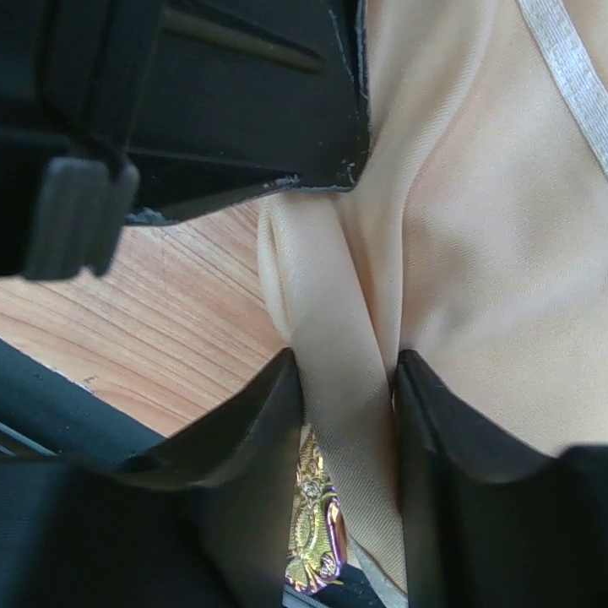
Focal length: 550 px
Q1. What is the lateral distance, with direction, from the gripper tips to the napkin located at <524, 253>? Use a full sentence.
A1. The lateral shift required before the jaws line up with the napkin located at <524, 253> is 4.8 centimetres to the right.

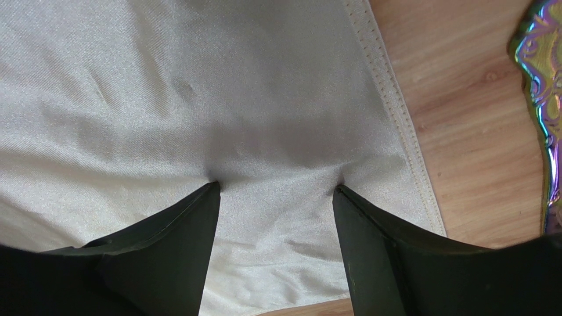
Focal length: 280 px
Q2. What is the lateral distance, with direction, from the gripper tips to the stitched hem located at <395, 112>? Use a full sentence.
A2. The lateral shift required before the jaws line up with the stitched hem located at <395, 112> is 5.0 centimetres to the right.

